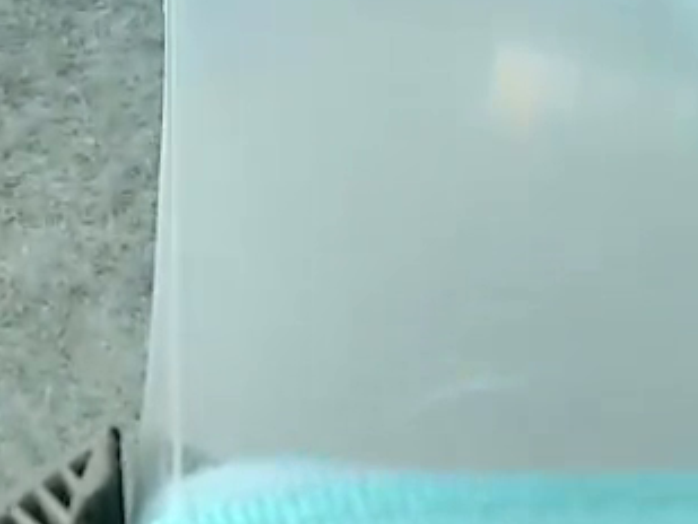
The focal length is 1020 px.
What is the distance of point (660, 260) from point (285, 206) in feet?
0.24

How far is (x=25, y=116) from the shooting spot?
238 millimetres

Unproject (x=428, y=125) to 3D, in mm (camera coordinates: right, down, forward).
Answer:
(17, -29, 224)

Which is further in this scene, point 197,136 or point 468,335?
point 197,136

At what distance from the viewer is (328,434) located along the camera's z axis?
0.609 feet

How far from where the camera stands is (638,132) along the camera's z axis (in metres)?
0.22

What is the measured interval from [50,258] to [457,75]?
9.9 cm

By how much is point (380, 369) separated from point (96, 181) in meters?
0.08

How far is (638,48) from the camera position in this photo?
23.7 cm

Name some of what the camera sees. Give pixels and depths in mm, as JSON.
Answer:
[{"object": "pouch", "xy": [489, 199], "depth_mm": 214}]

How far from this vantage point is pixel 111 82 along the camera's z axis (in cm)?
24.4

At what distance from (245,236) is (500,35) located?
78 mm

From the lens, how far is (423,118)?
0.23m

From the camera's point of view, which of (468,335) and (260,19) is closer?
(468,335)

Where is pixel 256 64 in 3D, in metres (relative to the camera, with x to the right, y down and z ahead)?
(-0.021, -0.045, 0.234)

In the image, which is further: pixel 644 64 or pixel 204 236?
pixel 644 64

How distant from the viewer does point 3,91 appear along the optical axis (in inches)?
9.54

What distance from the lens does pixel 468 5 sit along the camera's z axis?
244mm
